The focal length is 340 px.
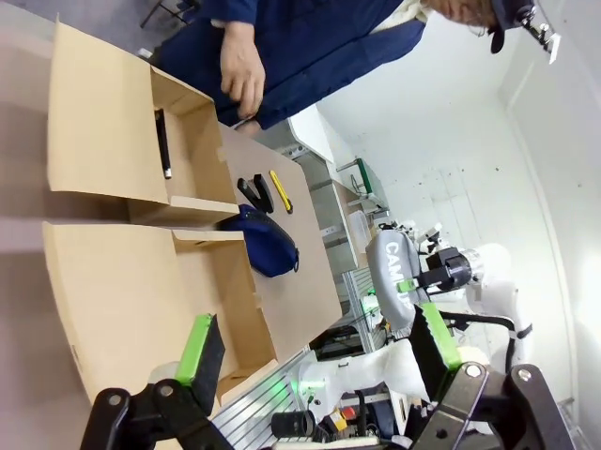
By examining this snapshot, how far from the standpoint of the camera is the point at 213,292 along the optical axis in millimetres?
598

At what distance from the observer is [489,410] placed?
0.080 meters

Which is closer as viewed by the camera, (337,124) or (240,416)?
(240,416)

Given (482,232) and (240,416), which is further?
(482,232)

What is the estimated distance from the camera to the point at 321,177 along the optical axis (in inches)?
89.15

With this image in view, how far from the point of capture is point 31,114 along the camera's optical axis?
32.8 centimetres

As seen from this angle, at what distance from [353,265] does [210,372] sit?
205.3 centimetres

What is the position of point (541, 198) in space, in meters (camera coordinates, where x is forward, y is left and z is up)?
(2.841, -2.437, 0.322)

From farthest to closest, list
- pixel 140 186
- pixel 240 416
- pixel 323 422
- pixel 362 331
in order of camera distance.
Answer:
pixel 362 331, pixel 323 422, pixel 240 416, pixel 140 186

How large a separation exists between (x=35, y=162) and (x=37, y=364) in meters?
0.242

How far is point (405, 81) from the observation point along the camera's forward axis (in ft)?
9.302

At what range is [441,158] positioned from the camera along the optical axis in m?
3.297

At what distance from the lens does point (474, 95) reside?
10.423 ft

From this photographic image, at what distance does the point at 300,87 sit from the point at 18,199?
69.0 centimetres

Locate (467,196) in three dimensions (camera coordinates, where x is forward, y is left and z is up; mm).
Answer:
(3151, -1680, 339)

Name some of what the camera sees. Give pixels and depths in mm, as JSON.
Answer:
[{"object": "black stapler", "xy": [252, 192], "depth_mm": 854}]

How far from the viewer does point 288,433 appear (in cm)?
81.2

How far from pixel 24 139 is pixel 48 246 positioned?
205 mm
